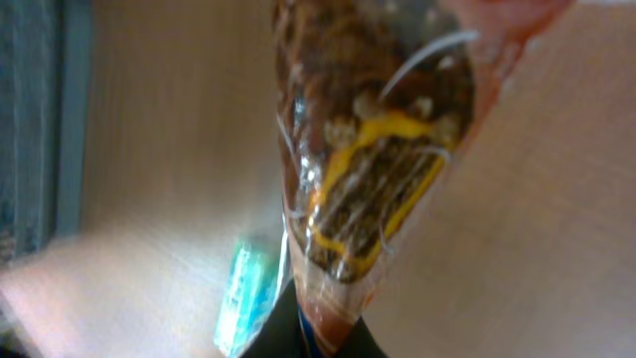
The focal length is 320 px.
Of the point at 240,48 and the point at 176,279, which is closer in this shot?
the point at 240,48

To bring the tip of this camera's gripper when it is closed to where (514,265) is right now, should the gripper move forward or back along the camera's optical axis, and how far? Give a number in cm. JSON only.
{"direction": "forward", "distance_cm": 6.8}

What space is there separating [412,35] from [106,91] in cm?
35.3

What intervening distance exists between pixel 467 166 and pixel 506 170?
0.059ft

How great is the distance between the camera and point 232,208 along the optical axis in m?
0.272

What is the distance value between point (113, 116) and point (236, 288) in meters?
0.280

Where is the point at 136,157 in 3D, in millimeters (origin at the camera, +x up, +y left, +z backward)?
(22, 193, -347)

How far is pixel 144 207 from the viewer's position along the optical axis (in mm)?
347

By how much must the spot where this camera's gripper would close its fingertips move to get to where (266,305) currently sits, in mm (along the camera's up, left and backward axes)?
(-47, 31, -111)

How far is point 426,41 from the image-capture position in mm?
171

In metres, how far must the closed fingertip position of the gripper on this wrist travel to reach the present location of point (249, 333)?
0.135

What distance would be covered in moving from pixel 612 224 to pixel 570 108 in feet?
0.177

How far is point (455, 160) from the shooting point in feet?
0.570

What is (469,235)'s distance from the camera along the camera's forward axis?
0.173m

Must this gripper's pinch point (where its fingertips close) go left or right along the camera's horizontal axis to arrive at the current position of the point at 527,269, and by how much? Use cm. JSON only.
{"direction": "right", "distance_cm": 10.7}

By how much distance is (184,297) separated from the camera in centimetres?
32.3

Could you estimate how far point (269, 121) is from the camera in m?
0.241

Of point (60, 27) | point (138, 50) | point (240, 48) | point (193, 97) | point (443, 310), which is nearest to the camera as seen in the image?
point (443, 310)

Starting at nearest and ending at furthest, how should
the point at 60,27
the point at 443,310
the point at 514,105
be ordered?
1. the point at 514,105
2. the point at 443,310
3. the point at 60,27

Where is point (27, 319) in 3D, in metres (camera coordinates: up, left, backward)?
(-0.271, 0.549, -0.610)

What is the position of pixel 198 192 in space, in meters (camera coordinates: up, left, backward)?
(-0.013, 0.107, -0.295)

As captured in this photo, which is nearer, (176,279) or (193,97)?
(193,97)

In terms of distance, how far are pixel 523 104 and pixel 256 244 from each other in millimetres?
202

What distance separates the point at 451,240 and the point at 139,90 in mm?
325

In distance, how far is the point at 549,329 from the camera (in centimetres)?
15.8

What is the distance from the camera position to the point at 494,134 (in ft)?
0.532
